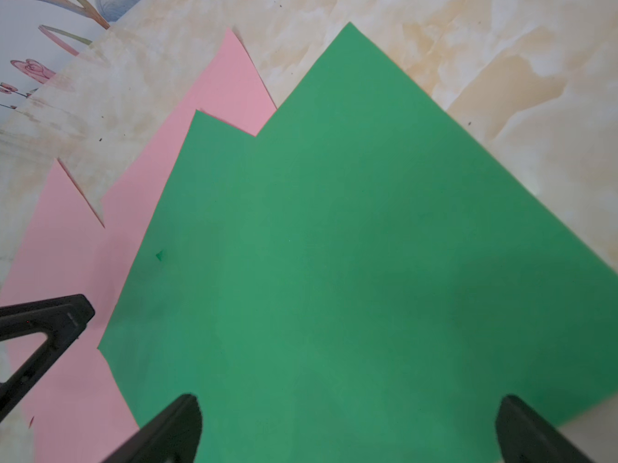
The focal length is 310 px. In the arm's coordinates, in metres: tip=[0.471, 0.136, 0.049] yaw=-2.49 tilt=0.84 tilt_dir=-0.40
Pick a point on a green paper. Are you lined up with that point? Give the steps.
Green paper: at (366, 290)
Where the gripper would land if lowered straight down: (391, 395)
Error right in the image ≈ -0.010 m
Error up in the image ≈ 0.039 m
Image right, in the arm's axes = (cos(yaw), sin(yaw)) = (cos(-2.49), sin(-2.49)) = (-0.795, -0.606)
Image up, in the arm's axes = (-sin(yaw), cos(yaw)) = (0.606, -0.795)
Move = error right × image right + error up × image up = -0.010 × (-0.795, -0.606) + 0.039 × (0.606, -0.795) = (0.032, -0.025) m
Goal = tip + move = (0.471, 0.136) + (0.032, -0.025) = (0.503, 0.111) m
Distance to move = √(0.032² + (-0.025)²) = 0.041 m
Lined up (within 0.02 m)? 0.041 ≥ 0.02, so no
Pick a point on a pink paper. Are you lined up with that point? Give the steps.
Pink paper: at (74, 257)
Where the gripper would land if lowered straight down: (391, 395)
Error right in the image ≈ -0.313 m
Error up in the image ≈ 0.081 m
Image right, in the arm's axes = (cos(yaw), sin(yaw)) = (cos(-2.49), sin(-2.49)) = (-0.795, -0.606)
Image up, in the arm's axes = (-sin(yaw), cos(yaw)) = (0.606, -0.795)
Move = error right × image right + error up × image up = -0.313 × (-0.795, -0.606) + 0.081 × (0.606, -0.795) = (0.298, 0.125) m
Goal = tip + move = (0.471, 0.136) + (0.298, 0.125) = (0.769, 0.261) m
Distance to move = √(0.298² + 0.125²) = 0.323 m
Lined up (within 0.02 m)? 0.323 ≥ 0.02, so no
